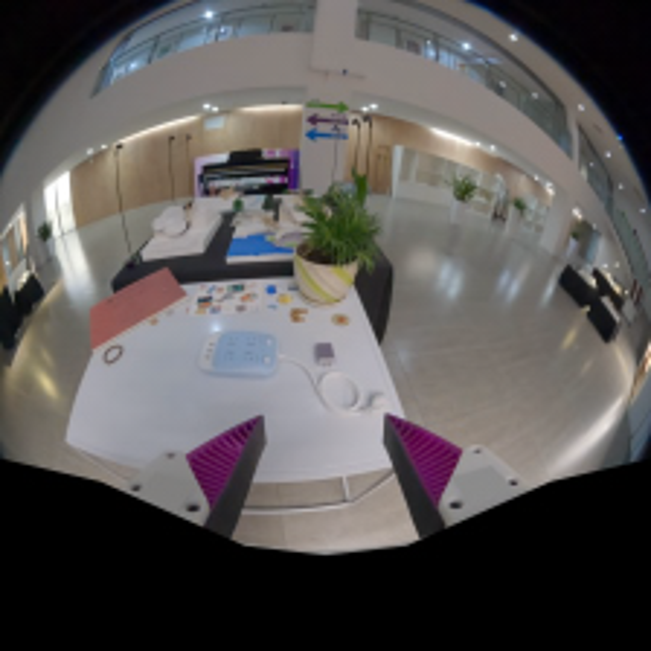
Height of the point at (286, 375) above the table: 0 cm
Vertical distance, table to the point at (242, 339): 4 cm
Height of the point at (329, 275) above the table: 13 cm
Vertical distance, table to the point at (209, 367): 2 cm
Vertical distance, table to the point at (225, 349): 3 cm
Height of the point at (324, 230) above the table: 23 cm
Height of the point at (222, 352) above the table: 3 cm
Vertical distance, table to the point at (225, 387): 0 cm
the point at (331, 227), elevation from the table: 24 cm
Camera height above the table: 44 cm
